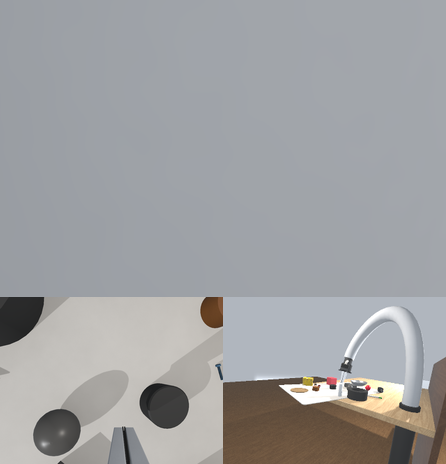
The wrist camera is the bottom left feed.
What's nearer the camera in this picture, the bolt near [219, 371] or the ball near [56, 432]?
the ball
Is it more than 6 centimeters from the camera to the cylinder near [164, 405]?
yes
